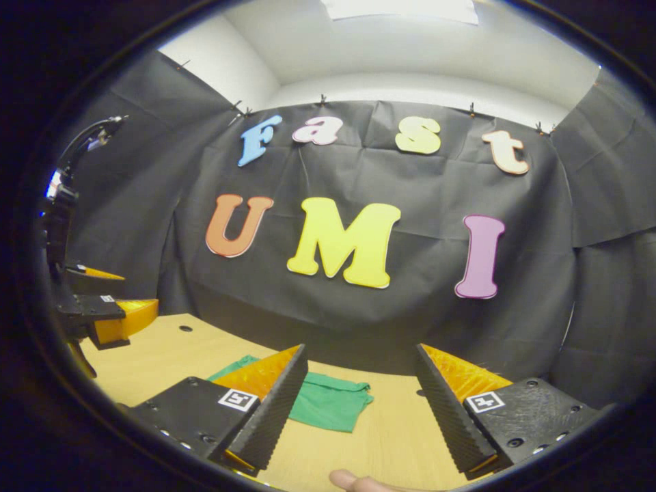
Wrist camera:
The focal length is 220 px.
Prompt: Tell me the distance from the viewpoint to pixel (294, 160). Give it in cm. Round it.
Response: 89 cm

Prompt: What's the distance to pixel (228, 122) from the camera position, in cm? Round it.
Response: 104 cm

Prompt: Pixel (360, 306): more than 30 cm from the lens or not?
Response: yes

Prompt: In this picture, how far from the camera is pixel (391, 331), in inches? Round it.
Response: 24 in

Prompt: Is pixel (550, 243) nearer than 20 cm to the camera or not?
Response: no

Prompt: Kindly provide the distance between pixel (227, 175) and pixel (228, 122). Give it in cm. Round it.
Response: 49 cm

